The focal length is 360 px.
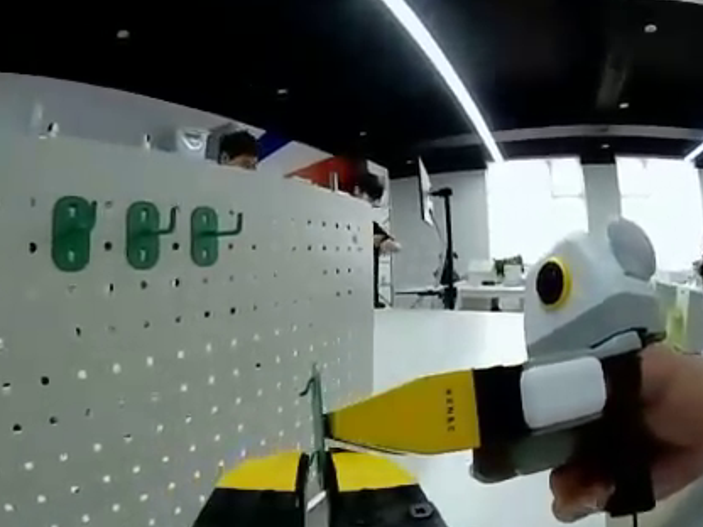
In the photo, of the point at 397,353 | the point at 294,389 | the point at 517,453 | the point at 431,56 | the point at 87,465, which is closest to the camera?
the point at 517,453

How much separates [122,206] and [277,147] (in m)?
4.147

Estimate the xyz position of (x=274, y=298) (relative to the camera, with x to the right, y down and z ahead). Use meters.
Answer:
(-0.069, 0.031, 0.316)

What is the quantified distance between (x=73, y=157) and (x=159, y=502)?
0.822 ft

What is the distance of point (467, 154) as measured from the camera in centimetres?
521.7

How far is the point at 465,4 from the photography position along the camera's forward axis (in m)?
2.176

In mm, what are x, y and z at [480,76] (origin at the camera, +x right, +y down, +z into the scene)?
(1409, -1968, 3243)

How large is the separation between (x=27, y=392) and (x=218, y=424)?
0.157 meters

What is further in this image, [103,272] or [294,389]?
[294,389]

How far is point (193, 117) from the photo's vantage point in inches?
116.63

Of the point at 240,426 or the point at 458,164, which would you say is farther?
the point at 458,164

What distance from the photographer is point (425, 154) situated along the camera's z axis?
5.313 meters

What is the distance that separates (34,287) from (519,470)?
0.824 ft

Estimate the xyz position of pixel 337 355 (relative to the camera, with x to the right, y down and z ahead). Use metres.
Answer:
(-0.016, 0.106, 0.404)

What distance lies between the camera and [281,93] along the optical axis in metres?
3.397

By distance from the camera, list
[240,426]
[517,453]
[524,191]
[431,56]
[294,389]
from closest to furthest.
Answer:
[517,453] → [240,426] → [294,389] → [431,56] → [524,191]

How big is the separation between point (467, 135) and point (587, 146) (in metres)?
2.019

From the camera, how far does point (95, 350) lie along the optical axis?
0.172m

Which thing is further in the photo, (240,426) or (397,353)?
(397,353)

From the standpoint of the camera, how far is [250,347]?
0.289 meters

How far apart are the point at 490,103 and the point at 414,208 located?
6.856ft

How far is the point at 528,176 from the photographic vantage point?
4.874 metres

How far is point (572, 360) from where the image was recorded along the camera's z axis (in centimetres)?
10.4
